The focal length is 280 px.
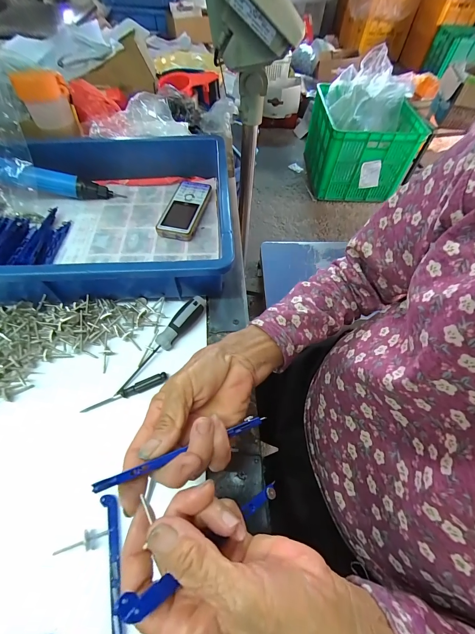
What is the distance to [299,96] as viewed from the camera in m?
2.168

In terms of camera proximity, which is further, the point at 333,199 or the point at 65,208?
the point at 333,199

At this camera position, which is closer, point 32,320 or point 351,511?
point 351,511

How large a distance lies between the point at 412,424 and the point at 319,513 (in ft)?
0.592

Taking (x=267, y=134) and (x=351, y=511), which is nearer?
(x=351, y=511)

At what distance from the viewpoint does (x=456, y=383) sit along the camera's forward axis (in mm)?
171

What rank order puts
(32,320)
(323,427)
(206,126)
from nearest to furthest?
(323,427)
(32,320)
(206,126)

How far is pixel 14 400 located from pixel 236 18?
64.2cm

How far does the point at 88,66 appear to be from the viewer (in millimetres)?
626

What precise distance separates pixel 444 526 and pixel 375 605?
0.231 ft

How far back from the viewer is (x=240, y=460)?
258 mm

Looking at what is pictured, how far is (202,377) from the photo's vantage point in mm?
209

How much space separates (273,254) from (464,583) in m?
1.112

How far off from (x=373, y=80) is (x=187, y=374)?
6.502ft

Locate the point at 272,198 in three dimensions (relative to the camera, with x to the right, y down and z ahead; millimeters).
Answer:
(219, -741, 1720)

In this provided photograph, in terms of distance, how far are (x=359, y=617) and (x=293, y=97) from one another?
279.4 centimetres

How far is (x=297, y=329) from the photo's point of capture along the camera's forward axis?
27.6cm

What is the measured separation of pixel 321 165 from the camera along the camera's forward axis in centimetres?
151.0

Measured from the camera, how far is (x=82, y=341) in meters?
0.323

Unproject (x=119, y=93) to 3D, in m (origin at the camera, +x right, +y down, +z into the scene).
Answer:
(-0.256, -0.485, 0.599)

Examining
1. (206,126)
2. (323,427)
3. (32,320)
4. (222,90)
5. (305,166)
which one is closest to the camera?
(323,427)

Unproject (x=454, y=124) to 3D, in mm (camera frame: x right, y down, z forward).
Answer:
(1130, -999, 1432)

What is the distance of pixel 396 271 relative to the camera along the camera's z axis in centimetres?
25.4
